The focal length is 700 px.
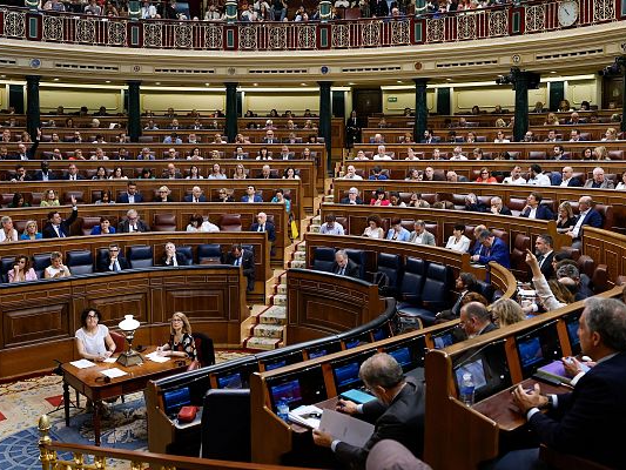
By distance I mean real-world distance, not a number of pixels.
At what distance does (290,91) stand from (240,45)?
14.2ft

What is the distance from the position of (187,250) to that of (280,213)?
1.74m

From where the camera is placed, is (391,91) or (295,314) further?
(391,91)

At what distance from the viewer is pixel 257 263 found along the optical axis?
9.70 meters

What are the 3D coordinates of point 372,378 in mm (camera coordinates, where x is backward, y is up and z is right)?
(-2930, -598, 249)

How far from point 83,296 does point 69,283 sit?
23 cm

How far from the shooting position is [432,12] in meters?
15.6

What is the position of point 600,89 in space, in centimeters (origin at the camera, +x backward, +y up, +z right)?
(-1740, 357, 708)

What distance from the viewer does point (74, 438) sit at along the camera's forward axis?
19.6ft

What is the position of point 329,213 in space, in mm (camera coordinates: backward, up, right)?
(-10416, 321, 242)

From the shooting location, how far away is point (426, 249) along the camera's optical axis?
8.16 meters

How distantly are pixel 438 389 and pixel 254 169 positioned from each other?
1083 cm

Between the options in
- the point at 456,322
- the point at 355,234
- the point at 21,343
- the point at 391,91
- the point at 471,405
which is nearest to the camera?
the point at 471,405

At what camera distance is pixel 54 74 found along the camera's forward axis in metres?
15.7

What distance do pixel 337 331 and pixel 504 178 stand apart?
4.45 m

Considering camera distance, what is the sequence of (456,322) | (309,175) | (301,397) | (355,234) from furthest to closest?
(309,175) → (355,234) → (456,322) → (301,397)

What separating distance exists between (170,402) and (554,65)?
474 inches

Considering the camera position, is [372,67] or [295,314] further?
[372,67]

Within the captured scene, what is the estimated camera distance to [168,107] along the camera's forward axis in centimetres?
2081

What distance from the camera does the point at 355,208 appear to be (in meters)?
10.3

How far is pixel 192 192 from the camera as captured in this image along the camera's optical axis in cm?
1154

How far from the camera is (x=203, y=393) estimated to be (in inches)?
185

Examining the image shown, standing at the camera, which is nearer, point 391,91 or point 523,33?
point 523,33
